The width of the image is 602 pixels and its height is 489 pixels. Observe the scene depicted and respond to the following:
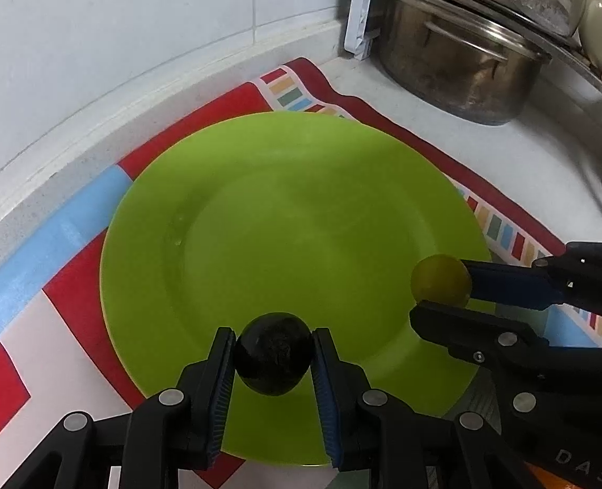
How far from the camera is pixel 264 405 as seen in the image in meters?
0.128

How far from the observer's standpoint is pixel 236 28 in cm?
22.1

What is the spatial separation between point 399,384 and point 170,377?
0.345 ft

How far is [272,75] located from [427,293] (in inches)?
8.66

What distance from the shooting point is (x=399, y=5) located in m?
0.244

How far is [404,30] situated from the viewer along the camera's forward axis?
261 mm

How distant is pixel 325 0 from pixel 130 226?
309 mm

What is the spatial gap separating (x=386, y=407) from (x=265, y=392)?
0.049m

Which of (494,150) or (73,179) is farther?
(494,150)

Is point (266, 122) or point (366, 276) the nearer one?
point (366, 276)

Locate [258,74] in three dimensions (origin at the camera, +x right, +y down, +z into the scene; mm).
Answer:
(-34, -149, 254)

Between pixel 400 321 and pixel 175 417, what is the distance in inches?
5.02

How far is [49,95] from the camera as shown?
0.431 feet

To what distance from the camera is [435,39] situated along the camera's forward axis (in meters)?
0.241

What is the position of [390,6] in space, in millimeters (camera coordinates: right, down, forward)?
(98, -245, 259)

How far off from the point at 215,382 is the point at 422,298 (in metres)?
0.095

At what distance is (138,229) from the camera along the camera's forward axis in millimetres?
164

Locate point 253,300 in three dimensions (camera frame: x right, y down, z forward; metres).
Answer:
(-0.024, 0.028, 0.163)

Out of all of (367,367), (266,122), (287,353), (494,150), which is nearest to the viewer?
(287,353)

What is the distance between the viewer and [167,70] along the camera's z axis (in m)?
0.195

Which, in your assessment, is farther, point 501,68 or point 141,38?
point 501,68

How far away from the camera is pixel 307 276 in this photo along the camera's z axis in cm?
17.3

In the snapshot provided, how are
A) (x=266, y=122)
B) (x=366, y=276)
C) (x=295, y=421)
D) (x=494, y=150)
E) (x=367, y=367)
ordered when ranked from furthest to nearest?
(x=494, y=150) → (x=266, y=122) → (x=366, y=276) → (x=367, y=367) → (x=295, y=421)
